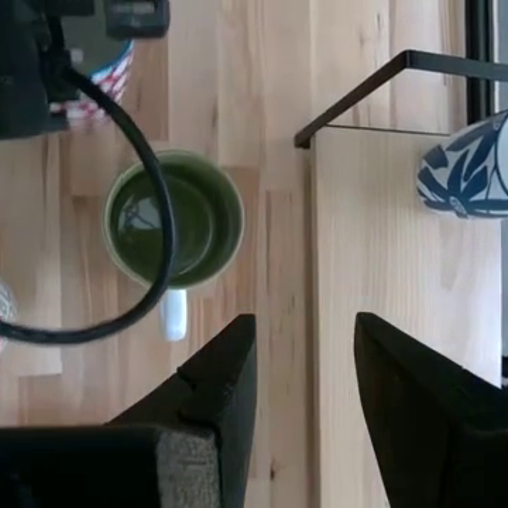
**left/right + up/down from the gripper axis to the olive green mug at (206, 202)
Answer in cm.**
6cm to the left and 4cm down

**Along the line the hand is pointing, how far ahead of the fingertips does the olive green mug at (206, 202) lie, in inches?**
11in

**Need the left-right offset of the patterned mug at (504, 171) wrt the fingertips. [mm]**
154mm to the right

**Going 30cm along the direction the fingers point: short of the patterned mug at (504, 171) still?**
No

